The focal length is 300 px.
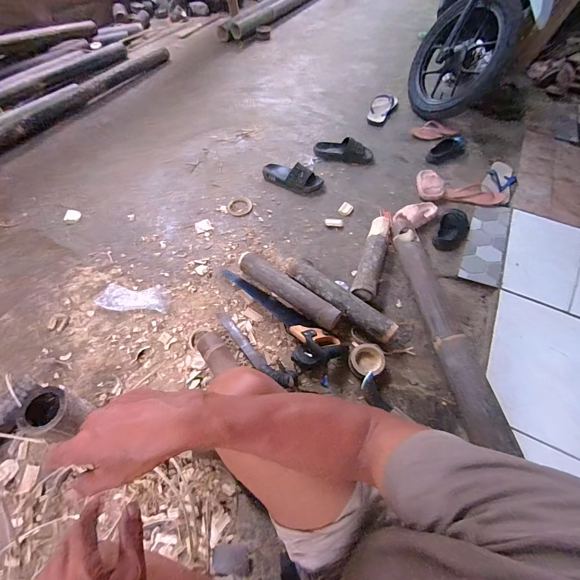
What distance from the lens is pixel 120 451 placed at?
0.862ft

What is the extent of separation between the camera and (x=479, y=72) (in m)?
1.292

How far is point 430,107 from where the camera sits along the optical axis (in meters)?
1.490

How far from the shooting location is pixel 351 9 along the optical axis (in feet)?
5.955

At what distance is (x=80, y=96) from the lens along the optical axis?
134.7 cm

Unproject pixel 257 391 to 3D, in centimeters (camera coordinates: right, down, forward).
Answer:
(-4.0, 12.4, 36.3)

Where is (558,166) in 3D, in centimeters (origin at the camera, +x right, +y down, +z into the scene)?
(102.9, -47.2, 113.8)

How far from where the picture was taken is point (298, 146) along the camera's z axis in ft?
4.324

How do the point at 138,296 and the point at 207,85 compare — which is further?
the point at 207,85

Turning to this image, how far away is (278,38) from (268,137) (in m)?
0.841

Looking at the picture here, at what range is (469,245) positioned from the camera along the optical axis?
0.994m

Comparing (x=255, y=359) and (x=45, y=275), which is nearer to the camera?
(x=255, y=359)

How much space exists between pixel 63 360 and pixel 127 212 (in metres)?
0.566

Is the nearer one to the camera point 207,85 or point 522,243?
point 522,243

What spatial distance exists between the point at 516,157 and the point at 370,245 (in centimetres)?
86.7

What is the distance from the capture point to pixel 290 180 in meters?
1.164

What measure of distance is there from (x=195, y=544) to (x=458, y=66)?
6.385 ft

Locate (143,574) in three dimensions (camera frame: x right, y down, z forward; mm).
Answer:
(-150, 291, 304)

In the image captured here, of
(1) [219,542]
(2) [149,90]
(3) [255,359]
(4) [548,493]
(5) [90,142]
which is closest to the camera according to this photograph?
(4) [548,493]

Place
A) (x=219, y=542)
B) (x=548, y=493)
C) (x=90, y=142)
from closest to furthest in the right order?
(x=548, y=493) < (x=219, y=542) < (x=90, y=142)

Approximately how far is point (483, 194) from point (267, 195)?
815 mm

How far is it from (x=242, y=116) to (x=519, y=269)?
4.146 feet

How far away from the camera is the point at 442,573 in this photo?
205 millimetres
